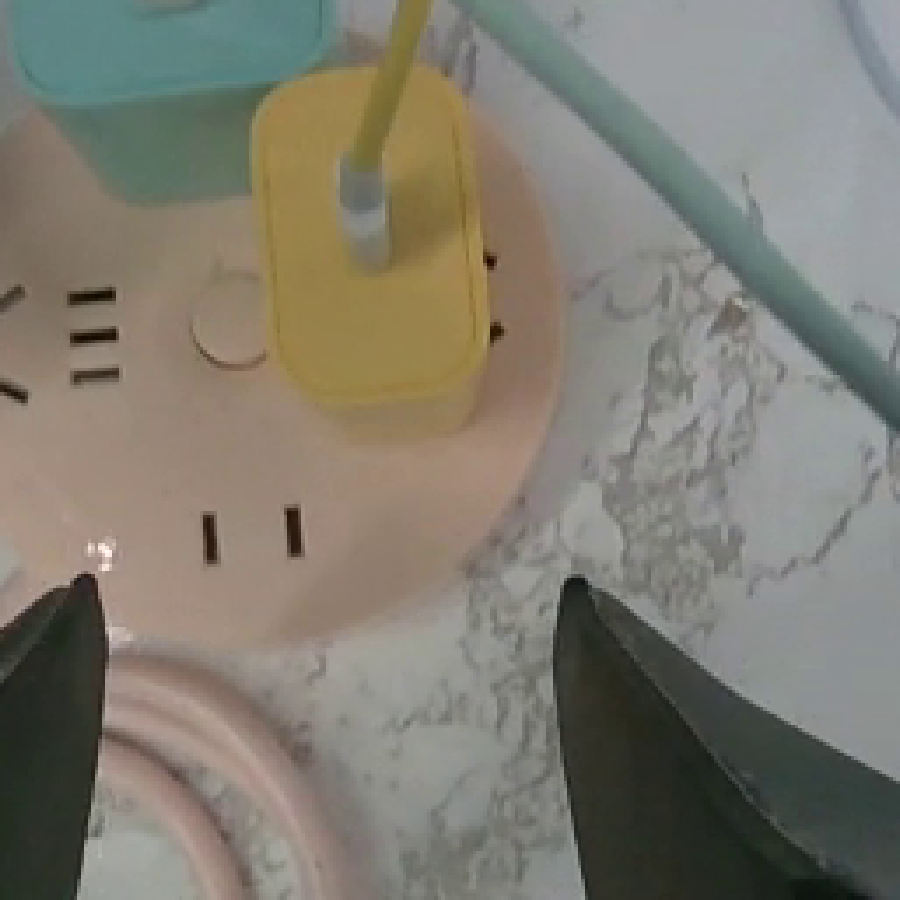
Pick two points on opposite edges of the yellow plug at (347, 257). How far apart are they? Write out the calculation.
Physical size ≈ 2.6 cm
Endpoints: (264, 266), (480, 243)
Size in pixels = √((480 − 264)² + (266 − 243)²) = 217 px
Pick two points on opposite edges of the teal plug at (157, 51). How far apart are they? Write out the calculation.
Physical size ≈ 4.1 cm
Endpoints: (20, 71), (339, 25)
Size in pixels = √((339 − 20)² + (71 − 25)²) = 322 px
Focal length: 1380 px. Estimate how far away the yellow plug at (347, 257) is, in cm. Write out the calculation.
Depth = focal length × physical size / size in pixels = 1380 × 2.6 / 217 = 16.5 cm
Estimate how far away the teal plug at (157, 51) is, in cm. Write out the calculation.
Depth = focal length × physical size / size in pixels = 1380 × 4.1 / 322 = 17.6 cm
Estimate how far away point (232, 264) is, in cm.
21.3
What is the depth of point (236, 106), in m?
0.179
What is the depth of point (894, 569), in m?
0.226
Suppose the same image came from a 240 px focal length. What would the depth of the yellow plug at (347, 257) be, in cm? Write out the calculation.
Depth = focal length × physical size / size in pixels = 240 × 2.6 / 217 = 2.9 cm
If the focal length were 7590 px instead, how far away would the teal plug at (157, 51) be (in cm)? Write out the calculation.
Depth = focal length × physical size / size in pixels = 7590 × 4.1 / 322 = 96.6 cm
